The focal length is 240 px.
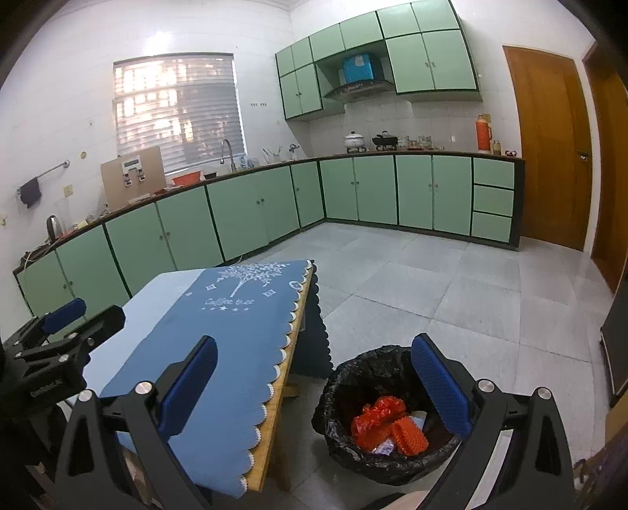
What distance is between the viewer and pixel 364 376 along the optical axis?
560mm

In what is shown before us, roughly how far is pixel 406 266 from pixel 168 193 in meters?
1.851

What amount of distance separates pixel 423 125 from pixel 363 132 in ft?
2.587

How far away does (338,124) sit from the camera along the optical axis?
2.774m

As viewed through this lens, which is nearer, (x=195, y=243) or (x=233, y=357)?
(x=233, y=357)

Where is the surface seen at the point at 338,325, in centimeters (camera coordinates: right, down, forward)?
(12.0, 29.2, 119.8)

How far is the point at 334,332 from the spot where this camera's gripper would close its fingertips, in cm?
106.9

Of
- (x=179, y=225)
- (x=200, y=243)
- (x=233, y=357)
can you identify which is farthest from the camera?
(x=200, y=243)

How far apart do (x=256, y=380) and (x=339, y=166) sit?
2.508 metres

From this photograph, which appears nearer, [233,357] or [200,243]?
[233,357]

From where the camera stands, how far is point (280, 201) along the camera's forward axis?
7.677ft

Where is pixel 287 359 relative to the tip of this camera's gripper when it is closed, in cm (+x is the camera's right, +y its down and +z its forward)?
(-4.5, 11.2, 24.1)

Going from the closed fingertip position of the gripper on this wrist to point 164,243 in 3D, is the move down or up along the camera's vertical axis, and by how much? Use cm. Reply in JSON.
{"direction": "up", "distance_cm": 22.4}

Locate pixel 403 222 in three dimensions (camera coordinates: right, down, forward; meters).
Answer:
(0.880, -0.446, 2.241)

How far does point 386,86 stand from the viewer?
74.35 inches

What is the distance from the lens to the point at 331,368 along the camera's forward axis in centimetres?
86.5

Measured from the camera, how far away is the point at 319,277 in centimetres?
169.1

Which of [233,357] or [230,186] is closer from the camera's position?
[233,357]

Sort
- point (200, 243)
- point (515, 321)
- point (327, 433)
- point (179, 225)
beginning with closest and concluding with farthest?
point (327, 433) < point (515, 321) < point (179, 225) < point (200, 243)

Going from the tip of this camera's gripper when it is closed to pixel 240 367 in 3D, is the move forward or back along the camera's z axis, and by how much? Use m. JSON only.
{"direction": "forward", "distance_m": 0.218}

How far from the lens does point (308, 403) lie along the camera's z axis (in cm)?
79.8

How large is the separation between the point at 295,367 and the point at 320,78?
2.961m

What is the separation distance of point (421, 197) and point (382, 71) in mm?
1642

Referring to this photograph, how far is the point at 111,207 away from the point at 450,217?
2868 mm

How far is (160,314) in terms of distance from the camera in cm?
51.3

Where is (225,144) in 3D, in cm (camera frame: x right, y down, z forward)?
(-98.2, -135.4, 229.4)

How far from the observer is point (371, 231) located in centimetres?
243.5
